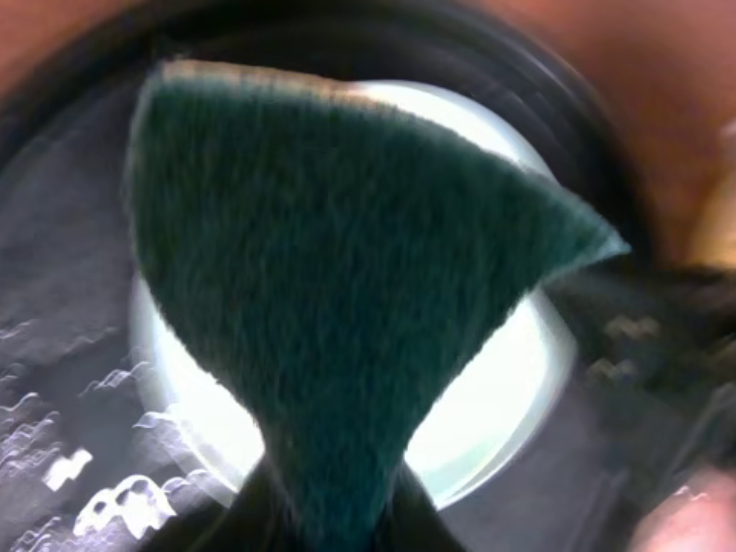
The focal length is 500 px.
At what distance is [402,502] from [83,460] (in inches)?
6.98

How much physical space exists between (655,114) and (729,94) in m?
0.056

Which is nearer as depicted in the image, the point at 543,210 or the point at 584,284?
the point at 543,210

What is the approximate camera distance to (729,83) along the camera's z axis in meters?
0.299

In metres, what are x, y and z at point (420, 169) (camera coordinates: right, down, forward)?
(0.007, -0.014, 0.065)

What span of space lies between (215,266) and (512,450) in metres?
0.238

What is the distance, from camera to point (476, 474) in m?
0.259

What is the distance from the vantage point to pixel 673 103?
0.286m

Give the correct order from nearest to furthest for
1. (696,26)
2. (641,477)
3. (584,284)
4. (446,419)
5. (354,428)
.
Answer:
(354,428)
(641,477)
(584,284)
(446,419)
(696,26)

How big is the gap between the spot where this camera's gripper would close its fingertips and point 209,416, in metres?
0.129

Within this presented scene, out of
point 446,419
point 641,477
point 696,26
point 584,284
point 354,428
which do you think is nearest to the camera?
point 354,428

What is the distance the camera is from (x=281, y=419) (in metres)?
0.066

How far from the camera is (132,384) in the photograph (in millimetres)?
194

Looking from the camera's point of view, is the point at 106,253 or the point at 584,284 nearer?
the point at 106,253

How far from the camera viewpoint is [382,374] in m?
0.067

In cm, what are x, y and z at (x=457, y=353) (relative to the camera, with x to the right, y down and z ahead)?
(1.2, 1.0, 6.8)

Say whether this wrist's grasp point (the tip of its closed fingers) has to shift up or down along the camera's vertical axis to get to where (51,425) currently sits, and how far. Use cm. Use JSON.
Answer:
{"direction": "down", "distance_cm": 2.5}

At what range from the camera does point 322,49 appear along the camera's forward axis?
21.1cm

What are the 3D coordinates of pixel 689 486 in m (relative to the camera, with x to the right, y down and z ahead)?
(0.103, 0.068, 0.167)

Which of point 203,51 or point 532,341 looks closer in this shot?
point 203,51

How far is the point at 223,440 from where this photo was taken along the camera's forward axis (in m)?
0.209

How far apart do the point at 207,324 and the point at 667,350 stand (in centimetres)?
16.9

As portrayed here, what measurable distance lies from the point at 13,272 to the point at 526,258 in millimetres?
187

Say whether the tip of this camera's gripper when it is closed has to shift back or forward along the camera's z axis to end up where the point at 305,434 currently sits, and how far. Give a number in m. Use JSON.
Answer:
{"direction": "back", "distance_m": 0.029}

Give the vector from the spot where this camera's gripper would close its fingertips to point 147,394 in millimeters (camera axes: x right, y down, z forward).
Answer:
(-82, 15, 102)

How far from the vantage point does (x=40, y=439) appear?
183mm

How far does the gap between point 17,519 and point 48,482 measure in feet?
0.056
